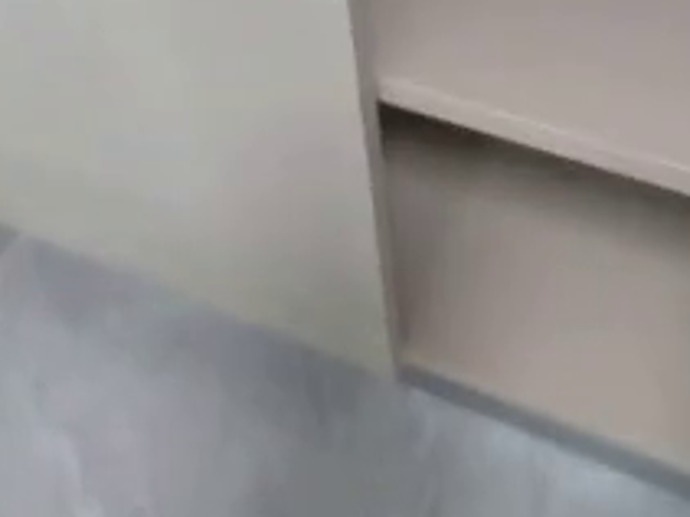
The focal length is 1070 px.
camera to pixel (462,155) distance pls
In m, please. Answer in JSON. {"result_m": 0.941}
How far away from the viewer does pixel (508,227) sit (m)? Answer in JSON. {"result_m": 0.902}
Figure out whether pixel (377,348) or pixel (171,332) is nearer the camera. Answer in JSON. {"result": "pixel (377,348)"}
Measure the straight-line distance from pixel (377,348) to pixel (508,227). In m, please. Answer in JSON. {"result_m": 0.195}
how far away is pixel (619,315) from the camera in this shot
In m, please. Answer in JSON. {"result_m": 0.831}
